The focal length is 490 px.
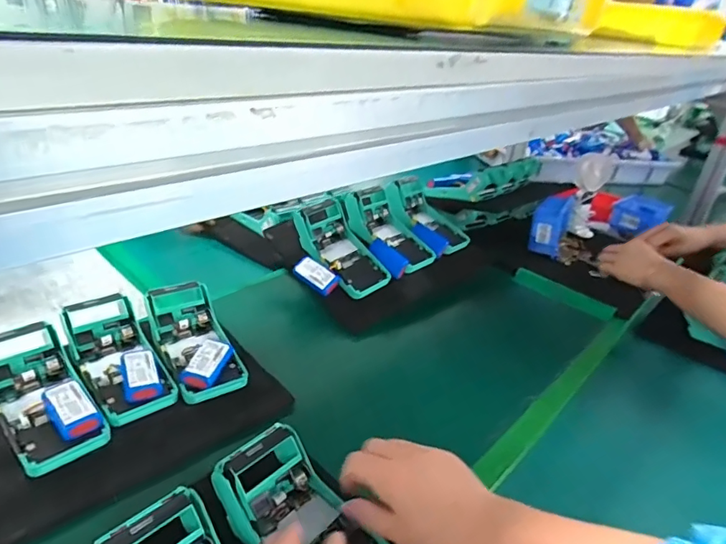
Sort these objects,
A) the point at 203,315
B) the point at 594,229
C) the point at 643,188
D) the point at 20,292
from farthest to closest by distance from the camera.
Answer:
1. the point at 643,188
2. the point at 594,229
3. the point at 20,292
4. the point at 203,315

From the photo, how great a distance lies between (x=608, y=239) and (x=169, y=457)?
40.06 inches

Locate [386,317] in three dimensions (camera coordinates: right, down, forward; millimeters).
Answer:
(36, 69, 742)

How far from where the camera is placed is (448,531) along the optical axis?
359 millimetres

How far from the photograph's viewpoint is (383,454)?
0.398 metres

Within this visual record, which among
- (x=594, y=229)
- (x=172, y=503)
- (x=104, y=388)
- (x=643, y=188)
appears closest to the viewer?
(x=172, y=503)

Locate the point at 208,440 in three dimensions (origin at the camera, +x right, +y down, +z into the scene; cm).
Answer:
(-17.0, 18.6, 54.0)

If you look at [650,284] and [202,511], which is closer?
[202,511]

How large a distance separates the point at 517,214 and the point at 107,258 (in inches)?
36.14

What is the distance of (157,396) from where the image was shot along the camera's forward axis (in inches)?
20.71

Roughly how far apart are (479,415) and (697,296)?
1.210ft

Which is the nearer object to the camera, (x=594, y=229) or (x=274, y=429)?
(x=274, y=429)

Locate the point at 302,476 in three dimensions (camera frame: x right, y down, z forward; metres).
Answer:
(-0.053, 0.181, 0.432)

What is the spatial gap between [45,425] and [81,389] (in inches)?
1.73

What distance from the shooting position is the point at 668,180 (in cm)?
155.2

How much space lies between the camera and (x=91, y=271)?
2.623ft

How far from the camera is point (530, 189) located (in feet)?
4.759

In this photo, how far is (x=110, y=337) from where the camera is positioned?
58.6 centimetres

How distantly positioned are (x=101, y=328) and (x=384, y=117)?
19.63 inches

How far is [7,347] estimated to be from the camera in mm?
569

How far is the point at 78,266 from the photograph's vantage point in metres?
0.806

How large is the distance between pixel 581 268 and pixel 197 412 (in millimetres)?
763

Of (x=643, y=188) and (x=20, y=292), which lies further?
(x=643, y=188)
